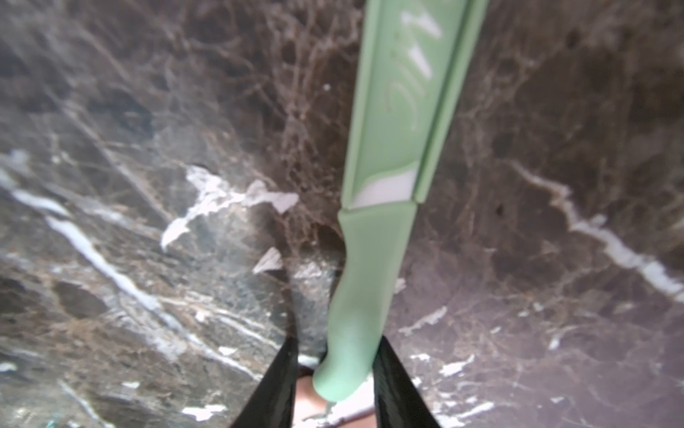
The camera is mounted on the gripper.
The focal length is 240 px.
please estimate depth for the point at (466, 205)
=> Depth: 6.3 cm.
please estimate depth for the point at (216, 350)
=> Depth: 8.9 cm.
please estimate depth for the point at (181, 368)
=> Depth: 9.7 cm.
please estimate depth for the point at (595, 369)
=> Depth: 10.0 cm.
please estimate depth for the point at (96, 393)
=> Depth: 10.6 cm.
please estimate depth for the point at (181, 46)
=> Depth: 4.3 cm.
